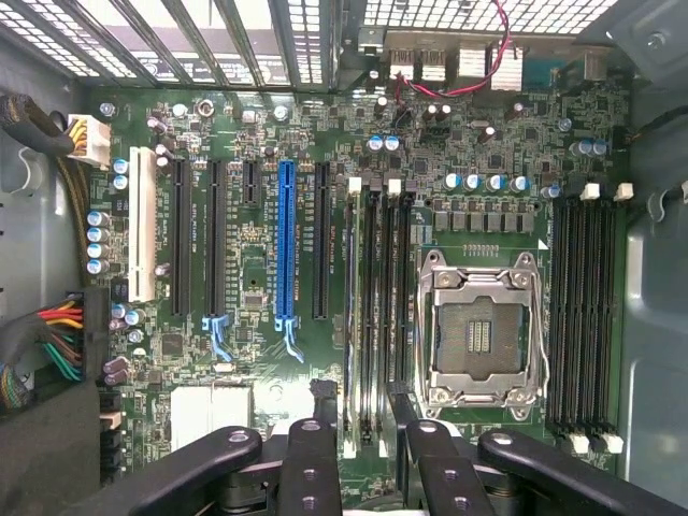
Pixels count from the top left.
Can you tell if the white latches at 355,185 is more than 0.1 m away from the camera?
Yes.
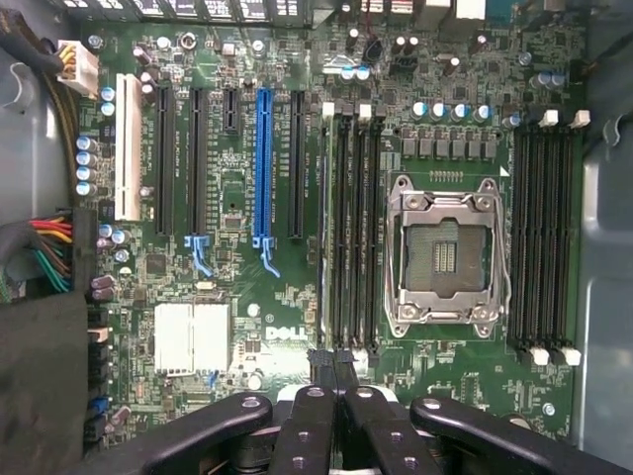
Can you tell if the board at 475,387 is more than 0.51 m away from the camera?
No.
